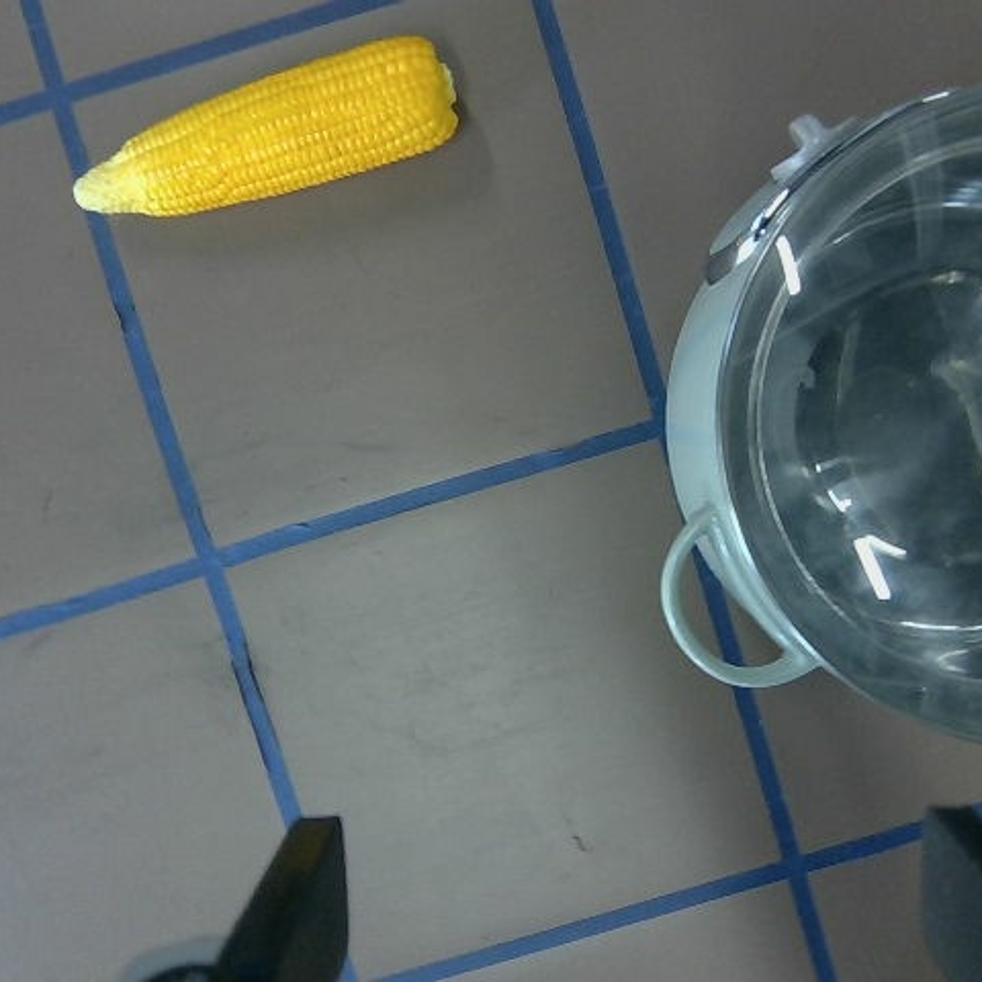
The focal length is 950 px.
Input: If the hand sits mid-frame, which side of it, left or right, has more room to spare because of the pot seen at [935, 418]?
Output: Left.
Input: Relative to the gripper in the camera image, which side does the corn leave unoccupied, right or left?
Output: Right.
